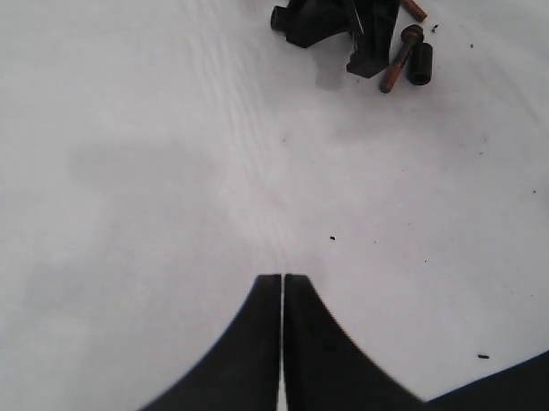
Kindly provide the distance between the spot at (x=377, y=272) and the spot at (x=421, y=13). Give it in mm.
It's about 264 mm.
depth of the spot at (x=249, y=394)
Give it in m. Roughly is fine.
Approximately 0.07 m.
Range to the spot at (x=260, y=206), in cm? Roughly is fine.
Around 31 cm.
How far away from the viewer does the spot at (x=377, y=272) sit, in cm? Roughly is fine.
The depth is 32 cm.
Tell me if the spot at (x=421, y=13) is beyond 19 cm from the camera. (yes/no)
yes
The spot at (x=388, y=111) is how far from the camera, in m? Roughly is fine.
Maybe 0.38 m.
